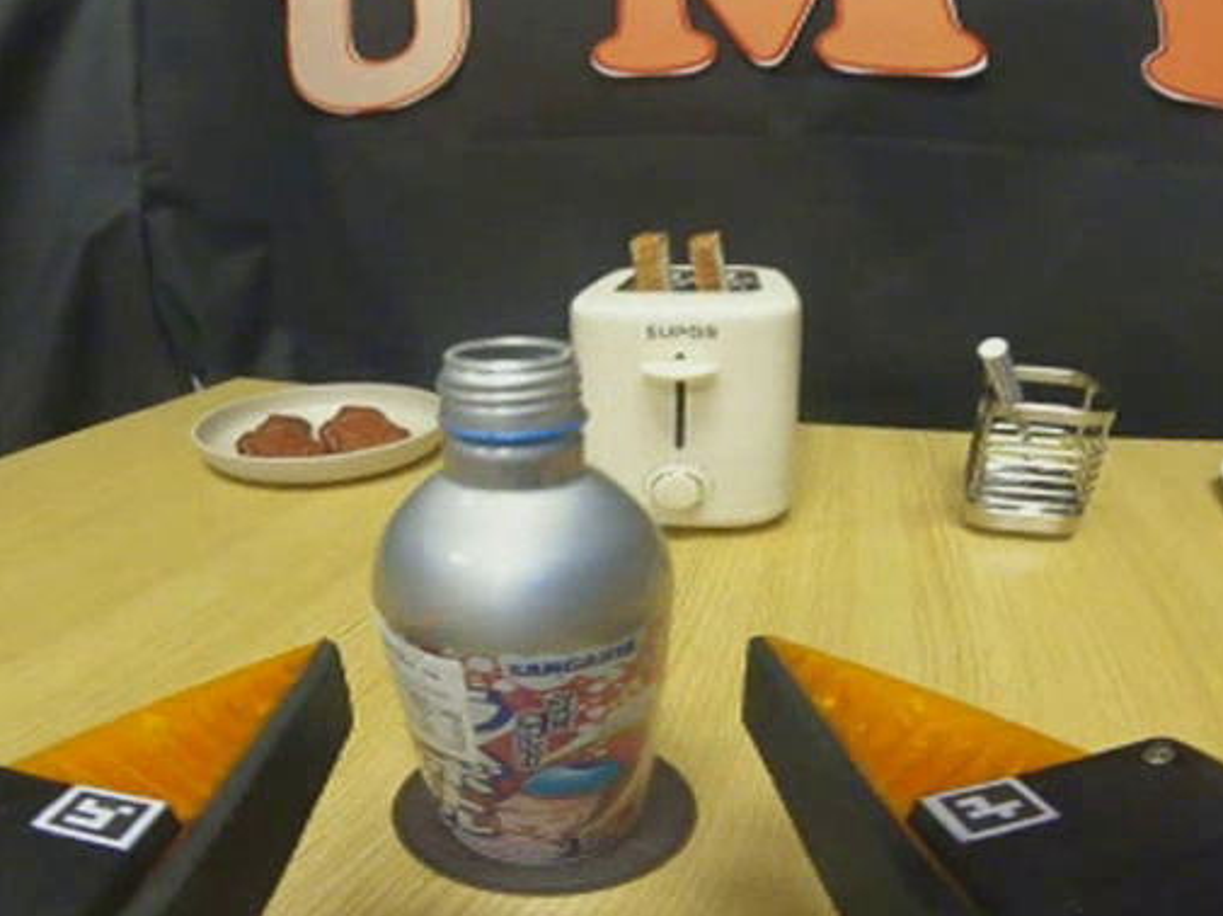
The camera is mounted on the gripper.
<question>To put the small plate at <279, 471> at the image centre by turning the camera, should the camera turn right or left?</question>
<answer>Left</answer>
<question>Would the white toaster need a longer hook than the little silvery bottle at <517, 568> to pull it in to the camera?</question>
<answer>Yes</answer>
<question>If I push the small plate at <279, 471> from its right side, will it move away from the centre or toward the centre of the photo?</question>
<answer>Away from the centre</answer>
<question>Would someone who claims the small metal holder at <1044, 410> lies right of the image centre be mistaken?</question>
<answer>No</answer>
